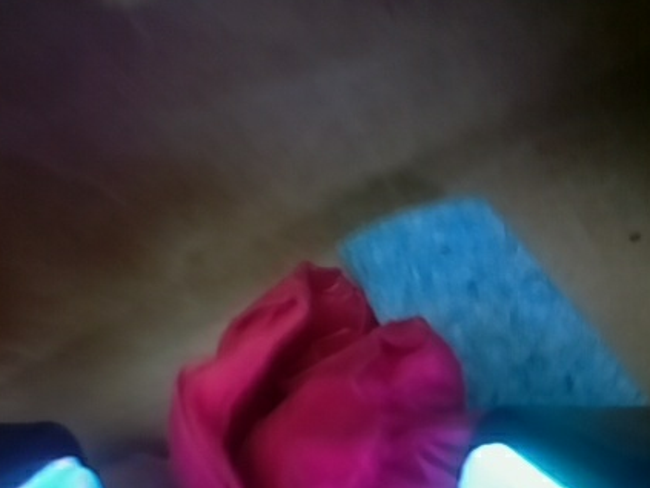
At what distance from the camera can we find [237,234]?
0.10 meters

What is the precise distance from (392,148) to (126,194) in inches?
2.19

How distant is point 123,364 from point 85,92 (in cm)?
6.1

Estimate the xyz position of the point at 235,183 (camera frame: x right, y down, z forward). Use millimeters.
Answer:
(-18, -13, 104)

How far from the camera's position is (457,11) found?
10.9 centimetres

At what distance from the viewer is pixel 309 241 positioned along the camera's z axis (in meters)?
0.10

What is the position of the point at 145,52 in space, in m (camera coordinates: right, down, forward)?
(-0.039, -0.043, 0.110)

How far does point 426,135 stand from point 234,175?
0.04 metres

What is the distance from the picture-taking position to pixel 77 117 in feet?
0.35

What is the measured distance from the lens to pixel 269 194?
0.339ft

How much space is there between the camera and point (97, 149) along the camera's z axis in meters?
0.11

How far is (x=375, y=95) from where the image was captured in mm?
106

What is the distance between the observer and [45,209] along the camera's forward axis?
0.10 m

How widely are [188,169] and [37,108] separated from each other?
4.0 cm

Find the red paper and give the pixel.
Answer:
[311,471]
